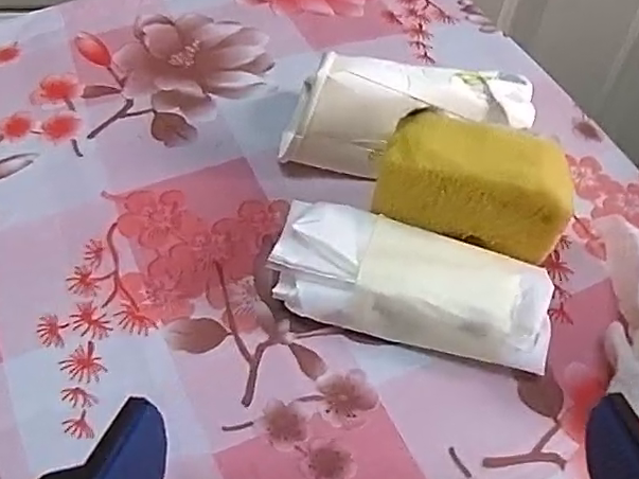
Prompt: Before I pick it up, is the yellow sponge at (x=482, y=184) wider than 2cm? Yes or no?
Response: Yes.

Prompt: How wide is the white tissue wad at (x=358, y=270), for grasping purposes, in centimeters?
Response: The white tissue wad at (x=358, y=270): about 3.8cm.

Prompt: What's the real length of the yellow sponge at (x=482, y=184), longest dimension, in centimeters?
Response: It measures roughly 6.7cm.

Prompt: How far does the white tissue wad at (x=358, y=270) extend at its longest, in centimeters?
Response: About 9.1cm.

Prompt: Give me the range from the camera to the yellow sponge at (x=482, y=184). Answer in centimeters.
Response: Somewhere near 21.1cm.

